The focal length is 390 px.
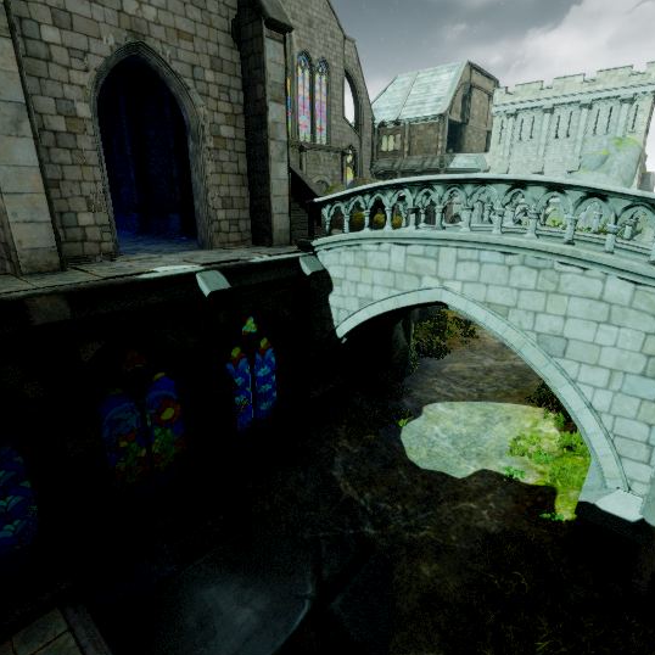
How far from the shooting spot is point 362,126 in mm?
39397

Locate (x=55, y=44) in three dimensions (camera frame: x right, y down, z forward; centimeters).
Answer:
(-571, -593, 825)

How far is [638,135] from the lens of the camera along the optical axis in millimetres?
34541

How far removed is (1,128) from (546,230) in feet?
39.3

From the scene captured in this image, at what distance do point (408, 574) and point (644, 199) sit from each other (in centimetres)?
871

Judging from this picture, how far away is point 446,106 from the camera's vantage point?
42176 mm

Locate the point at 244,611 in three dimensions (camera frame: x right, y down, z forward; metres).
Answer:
(-1.70, 5.81, 7.93)

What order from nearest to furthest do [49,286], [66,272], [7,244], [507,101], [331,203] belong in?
1. [49,286]
2. [7,244]
3. [66,272]
4. [331,203]
5. [507,101]

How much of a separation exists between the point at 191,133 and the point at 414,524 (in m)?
12.2

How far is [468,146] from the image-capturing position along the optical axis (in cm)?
4748

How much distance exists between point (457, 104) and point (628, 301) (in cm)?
4537

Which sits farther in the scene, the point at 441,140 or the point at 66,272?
the point at 441,140

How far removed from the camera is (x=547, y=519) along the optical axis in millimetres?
9282

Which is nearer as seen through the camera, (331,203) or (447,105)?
(331,203)

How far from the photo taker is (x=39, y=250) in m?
7.89

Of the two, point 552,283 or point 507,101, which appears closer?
point 552,283

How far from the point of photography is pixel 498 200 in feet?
26.5

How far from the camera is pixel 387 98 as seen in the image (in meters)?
48.4

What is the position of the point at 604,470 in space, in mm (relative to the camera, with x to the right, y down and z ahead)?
(5558, 2874, 7768)

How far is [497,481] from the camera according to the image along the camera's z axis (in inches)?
429

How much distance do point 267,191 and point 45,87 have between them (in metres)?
5.63

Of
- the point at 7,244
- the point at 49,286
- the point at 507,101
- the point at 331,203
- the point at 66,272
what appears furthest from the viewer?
the point at 507,101

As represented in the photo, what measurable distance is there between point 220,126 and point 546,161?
129ft
